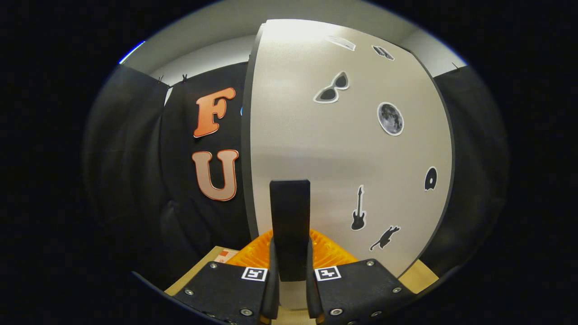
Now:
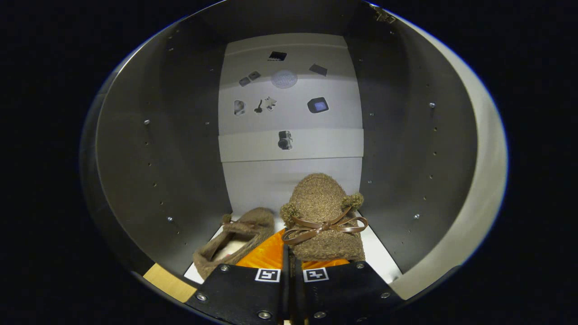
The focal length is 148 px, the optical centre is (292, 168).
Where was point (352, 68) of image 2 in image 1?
hidden
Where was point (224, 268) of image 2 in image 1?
on the gripper
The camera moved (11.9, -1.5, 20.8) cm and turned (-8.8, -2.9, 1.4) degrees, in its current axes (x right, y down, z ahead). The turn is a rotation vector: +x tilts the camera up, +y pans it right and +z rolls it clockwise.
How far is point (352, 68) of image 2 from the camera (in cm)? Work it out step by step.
Same point in image 1: hidden, so can't triangulate
Depth by eye ~ 26.9 cm
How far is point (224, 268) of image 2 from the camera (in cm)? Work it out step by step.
Same point in image 1: it moves with the camera, so can't triangulate
Depth by eye ~ 6.0 cm
